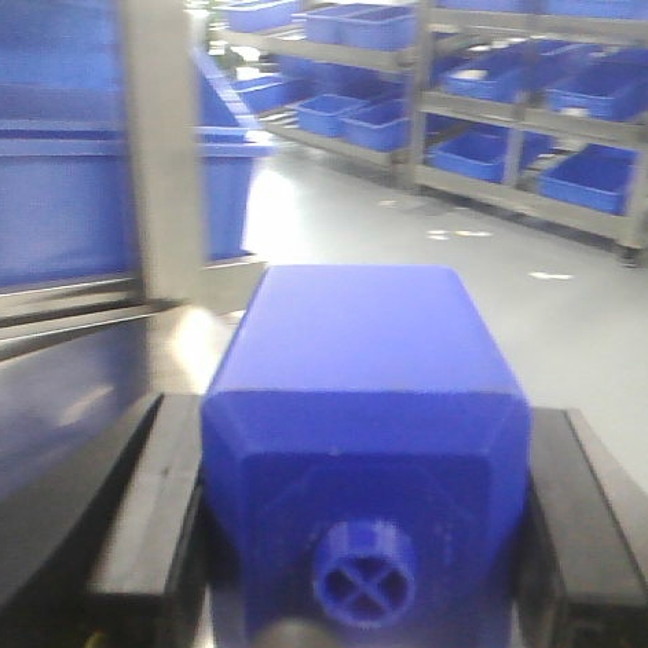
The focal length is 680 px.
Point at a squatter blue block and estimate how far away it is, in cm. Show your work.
Position in the image: (366, 413)
Opposite edges: (204, 456), (527, 464)
Span in pixels = √((527 - 204)² + (464 - 456)²) = 323 px
Physical span ≈ 4.2 cm
Distance from the camera = focal length × physical span / span in pixels = 680 × 4.2 / 323 = 8.8 cm
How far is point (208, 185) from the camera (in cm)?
78.2
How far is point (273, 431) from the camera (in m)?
0.084
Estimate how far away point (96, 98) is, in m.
0.976
